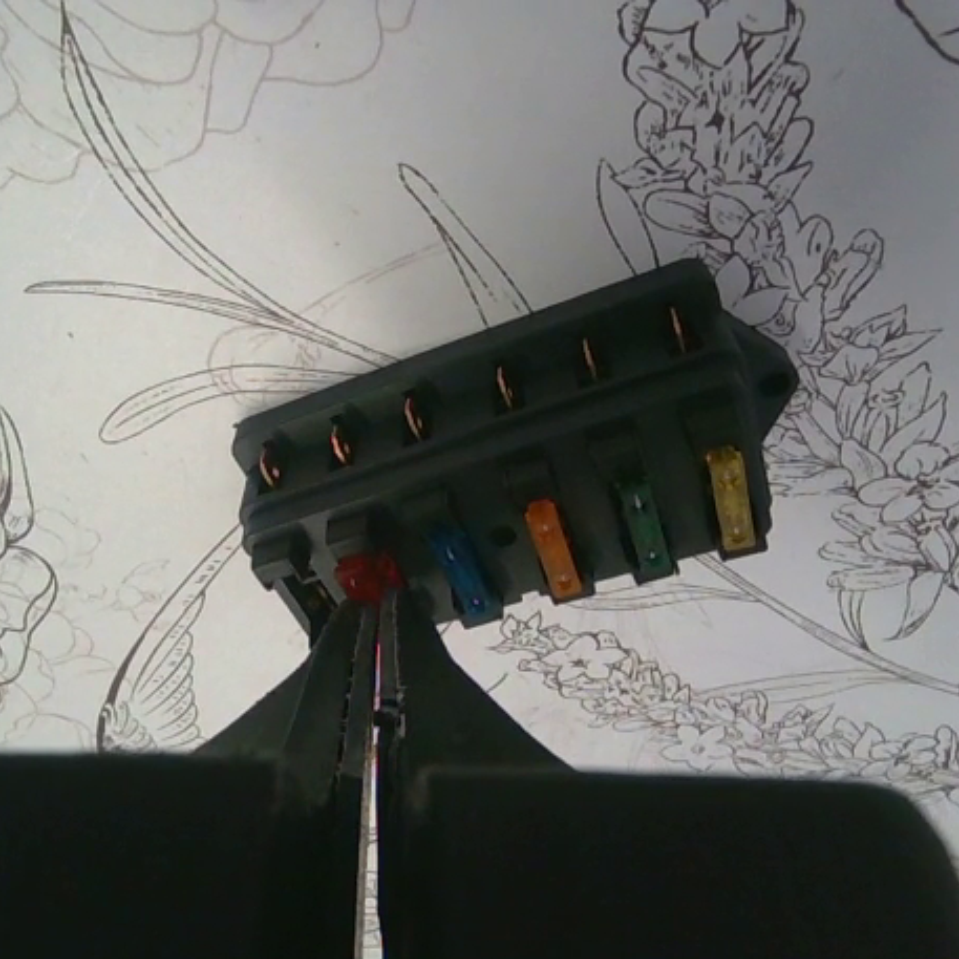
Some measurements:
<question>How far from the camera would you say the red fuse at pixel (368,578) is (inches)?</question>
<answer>6</answer>
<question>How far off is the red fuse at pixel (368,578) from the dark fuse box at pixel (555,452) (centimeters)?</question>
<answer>4</answer>
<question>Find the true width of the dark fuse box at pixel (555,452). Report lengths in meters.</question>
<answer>0.05</answer>
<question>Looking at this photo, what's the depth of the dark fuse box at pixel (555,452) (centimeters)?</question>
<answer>14</answer>
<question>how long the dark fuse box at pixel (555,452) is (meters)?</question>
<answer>0.10</answer>
